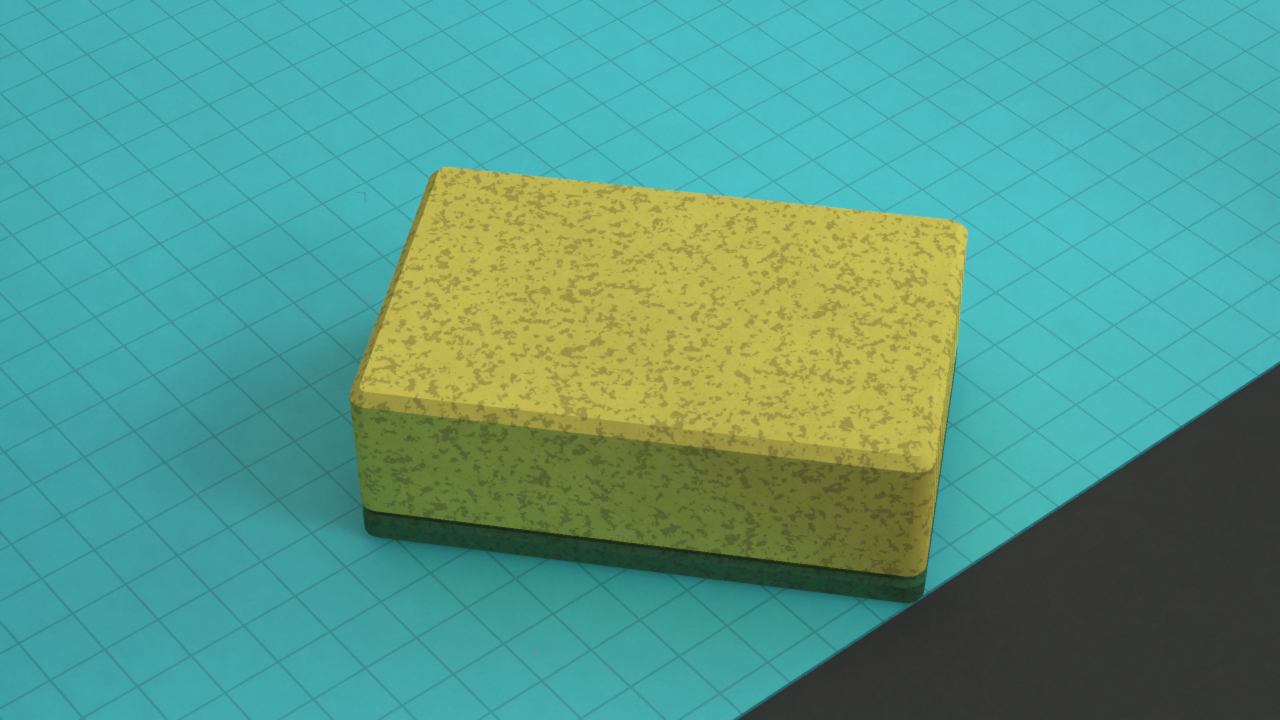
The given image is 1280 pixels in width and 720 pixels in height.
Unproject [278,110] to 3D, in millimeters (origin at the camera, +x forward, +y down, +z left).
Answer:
(597, -54, 79)

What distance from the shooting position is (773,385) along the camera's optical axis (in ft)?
1.571

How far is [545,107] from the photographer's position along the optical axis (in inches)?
23.47

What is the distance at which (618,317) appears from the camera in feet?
1.615

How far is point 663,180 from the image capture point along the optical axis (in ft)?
1.894

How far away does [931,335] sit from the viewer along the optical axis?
1.601ft

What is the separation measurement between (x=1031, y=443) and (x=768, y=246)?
6.4 centimetres

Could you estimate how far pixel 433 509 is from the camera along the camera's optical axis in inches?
19.44

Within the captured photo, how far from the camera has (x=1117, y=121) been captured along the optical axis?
590mm

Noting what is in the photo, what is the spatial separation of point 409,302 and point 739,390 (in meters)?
0.064

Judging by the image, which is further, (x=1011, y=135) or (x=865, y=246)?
(x=1011, y=135)

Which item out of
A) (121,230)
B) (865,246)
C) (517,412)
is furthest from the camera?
(121,230)

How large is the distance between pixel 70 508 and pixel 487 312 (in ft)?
0.288

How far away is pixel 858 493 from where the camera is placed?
0.472 m

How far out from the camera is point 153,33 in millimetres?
618

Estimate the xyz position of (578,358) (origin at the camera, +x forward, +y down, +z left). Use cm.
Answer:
(48.5, 0.0, 1.1)

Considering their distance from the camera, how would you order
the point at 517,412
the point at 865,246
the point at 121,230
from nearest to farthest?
the point at 517,412, the point at 865,246, the point at 121,230

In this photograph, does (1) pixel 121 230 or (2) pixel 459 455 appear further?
(1) pixel 121 230

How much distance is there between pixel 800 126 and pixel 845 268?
9.5 cm

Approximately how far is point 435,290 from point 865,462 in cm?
8.7

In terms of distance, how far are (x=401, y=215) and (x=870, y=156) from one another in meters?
0.100

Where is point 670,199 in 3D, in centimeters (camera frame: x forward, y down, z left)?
(51.6, -3.0, -0.6)

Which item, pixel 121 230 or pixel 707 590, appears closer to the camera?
pixel 707 590
